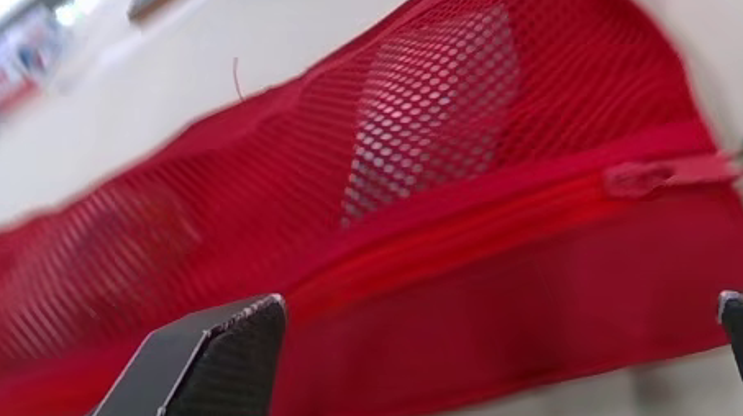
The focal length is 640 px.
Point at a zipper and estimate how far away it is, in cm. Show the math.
Pixel: (409, 256)
Edges: (500, 199), (515, 246)
Apparent size = √((515 − 500)² + (246 − 199)²) = 49 px
Real size ≈ 1.0 cm
Distance from the camera = focal length × real size ÷ apparent size = 640 × 1.0 ÷ 49 = 13.1 cm
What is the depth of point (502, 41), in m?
0.178
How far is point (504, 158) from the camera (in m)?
0.152
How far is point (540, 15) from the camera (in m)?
0.179
